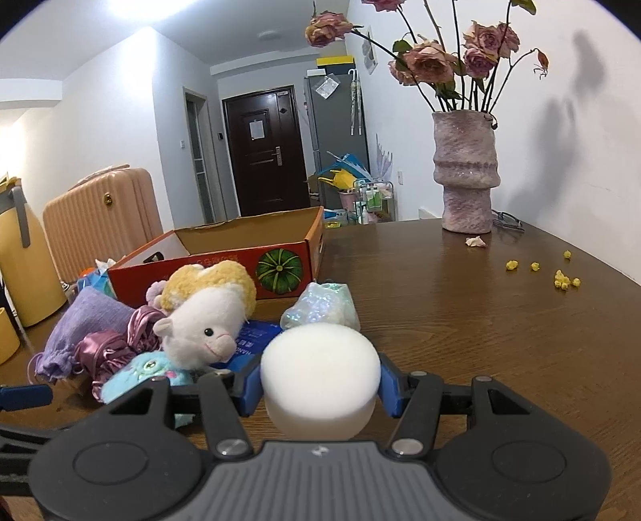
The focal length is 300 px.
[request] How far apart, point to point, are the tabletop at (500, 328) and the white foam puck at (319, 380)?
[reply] 22.7 centimetres
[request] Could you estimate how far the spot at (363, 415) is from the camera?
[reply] 10.9 centimetres
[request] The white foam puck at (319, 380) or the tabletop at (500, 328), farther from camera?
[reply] the tabletop
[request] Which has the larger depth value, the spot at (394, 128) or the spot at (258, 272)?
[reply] the spot at (394, 128)
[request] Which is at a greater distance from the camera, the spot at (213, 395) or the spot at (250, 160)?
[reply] the spot at (250, 160)
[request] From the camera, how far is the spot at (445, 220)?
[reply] 55.5 centimetres
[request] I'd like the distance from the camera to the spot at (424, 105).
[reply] 109.7 centimetres
